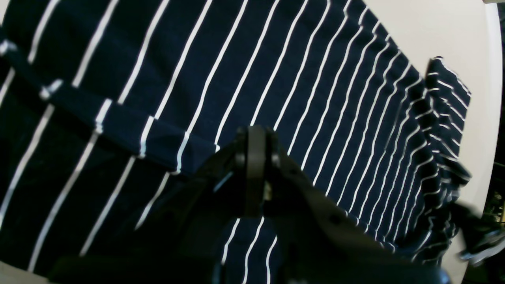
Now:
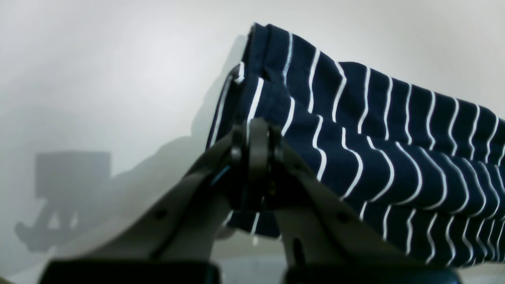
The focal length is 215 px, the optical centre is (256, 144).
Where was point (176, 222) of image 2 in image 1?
on the gripper
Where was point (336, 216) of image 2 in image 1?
on the gripper
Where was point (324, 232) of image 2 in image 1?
on the gripper
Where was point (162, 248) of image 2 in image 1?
on the gripper
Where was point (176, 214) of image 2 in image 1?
on the gripper
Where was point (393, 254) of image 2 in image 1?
on the gripper
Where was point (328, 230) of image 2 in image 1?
on the gripper
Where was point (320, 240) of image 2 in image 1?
on the gripper
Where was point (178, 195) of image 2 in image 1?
on the gripper
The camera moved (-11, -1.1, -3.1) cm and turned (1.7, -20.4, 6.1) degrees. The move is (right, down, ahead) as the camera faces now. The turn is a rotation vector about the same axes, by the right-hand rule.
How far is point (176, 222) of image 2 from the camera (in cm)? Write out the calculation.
In image 1: it moves with the camera, so can't triangulate
Depth: about 6.1 cm
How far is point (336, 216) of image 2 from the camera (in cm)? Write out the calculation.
In image 1: it moves with the camera, so can't triangulate
Depth: about 6.5 cm
